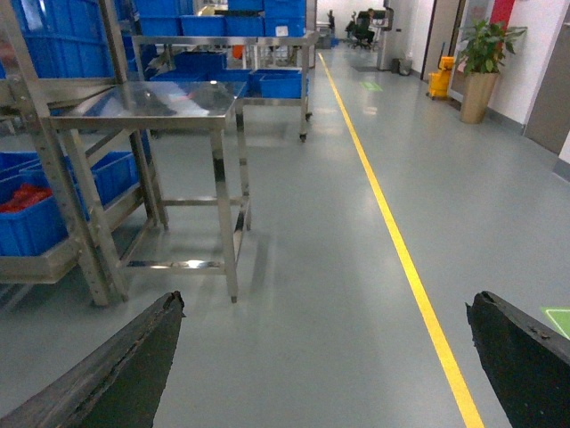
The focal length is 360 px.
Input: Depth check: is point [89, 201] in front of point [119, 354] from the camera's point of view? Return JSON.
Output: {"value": false}
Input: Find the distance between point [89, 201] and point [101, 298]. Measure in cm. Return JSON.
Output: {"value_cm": 42}
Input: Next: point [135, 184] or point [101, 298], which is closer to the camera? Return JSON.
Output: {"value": "point [101, 298]"}
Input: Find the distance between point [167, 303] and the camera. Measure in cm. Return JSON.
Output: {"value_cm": 9}
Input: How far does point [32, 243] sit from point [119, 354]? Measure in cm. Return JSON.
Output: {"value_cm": 137}
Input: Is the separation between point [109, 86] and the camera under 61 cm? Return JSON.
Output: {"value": false}
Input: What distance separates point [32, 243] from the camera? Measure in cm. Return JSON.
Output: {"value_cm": 117}
